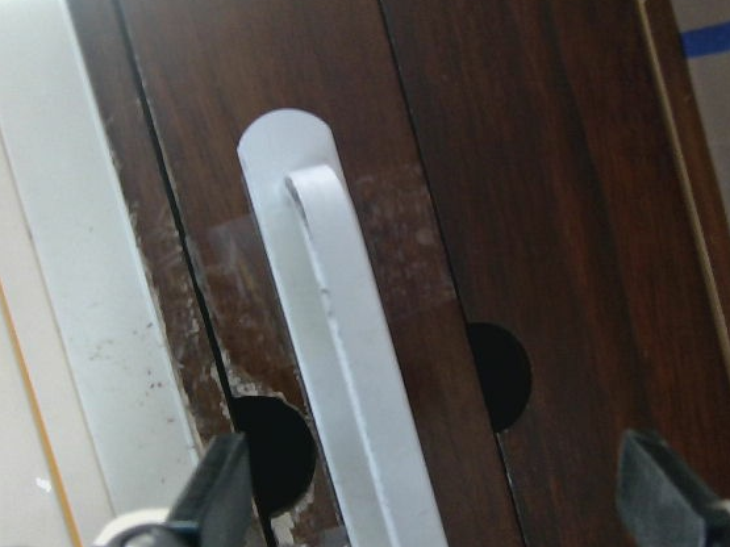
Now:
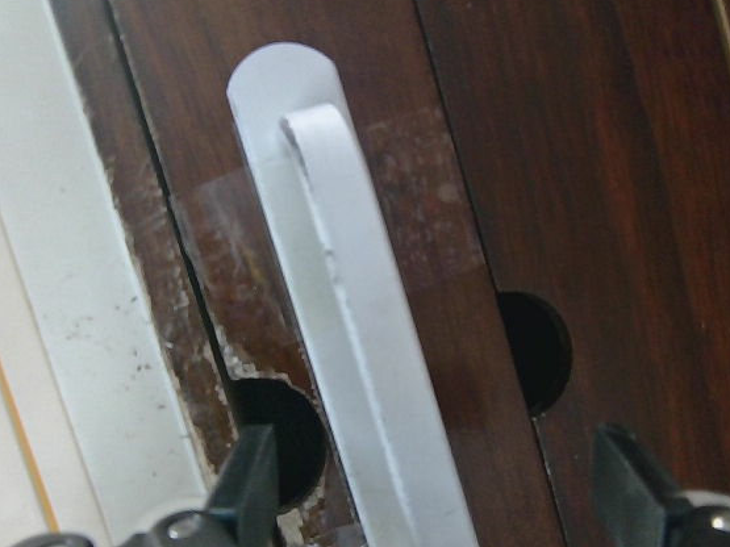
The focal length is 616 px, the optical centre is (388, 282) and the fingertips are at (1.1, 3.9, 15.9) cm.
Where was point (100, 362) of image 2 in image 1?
[118, 380]
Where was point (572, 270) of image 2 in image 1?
[532, 304]
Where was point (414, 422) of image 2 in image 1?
[394, 434]
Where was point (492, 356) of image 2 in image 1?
[461, 378]
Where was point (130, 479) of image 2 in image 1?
[141, 485]
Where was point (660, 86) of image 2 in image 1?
[608, 148]
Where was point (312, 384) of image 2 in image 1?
[304, 402]
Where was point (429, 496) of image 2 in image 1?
[405, 499]
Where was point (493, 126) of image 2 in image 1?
[465, 181]
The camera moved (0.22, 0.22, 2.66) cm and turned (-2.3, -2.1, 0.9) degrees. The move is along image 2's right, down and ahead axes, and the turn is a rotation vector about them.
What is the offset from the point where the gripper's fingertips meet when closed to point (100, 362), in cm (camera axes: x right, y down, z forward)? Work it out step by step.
In image 1: (118, 380)
Lens distortion: small
Corrected for the turn = (118, 380) rotated by (2.3, 2.1, -0.9) degrees = (147, 357)
Shift in x = 147 - 100 = 47 px
Pixels from centre = 147 - 388 = -241 px
Depth = (focal length * move right - pixels from centre * move ahead) / shift = (616 * 0.22 - (-241) * 2.66) / 47 = (135.52 - (-641.06)) / 47 = 776.58 / 47 = 16.5 cm
Right of the camera = (x - centre x) * depth / focal length = (100 - 388) * 16.5 / 616 = -7.7 cm
Down from the camera = (y - centre y) * depth / focal length = (362 - 282) * 16.5 / 616 = 2.1 cm
Offset = (right, down, depth) - fingertips = (-7.7, 2.1, 16.5) - (1.1, 3.9, 15.9) = (-8.8, -1.8, 0.6) cm
If I closed now, would that point be between the fingertips? no
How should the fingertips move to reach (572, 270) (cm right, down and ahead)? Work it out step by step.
In image 1: (532, 304)
Lens distortion: small
Corrected for the turn = (532, 304) rotated by (2.3, 2.1, -0.9) degrees = (556, 277)
Shift in x = 556 - 572 = -16 px
Pixels from centre = 556 - 388 = 168 px
Depth = (focal length * move right - pixels from centre * move ahead) / shift = (616 * 0.22 - 168 * 2.66) / (-16) = (135.52 - 446.88) / (-16) = -311.36 / (-16) = 19.5 cm
Right of the camera = (x - centre x) * depth / focal length = (572 - 388) * 19.5 / 616 = 5.8 cm
Down from the camera = (y - centre y) * depth / focal length = (270 - 282) * 19.5 / 616 = -0.4 cm
Offset = (right, down, depth) - fingertips = (5.8, -0.4, 19.5) - (1.1, 3.9, 15.9) = (4.7, -4.3, 3.6) cm
If I closed now, would that point be between the fingertips? no
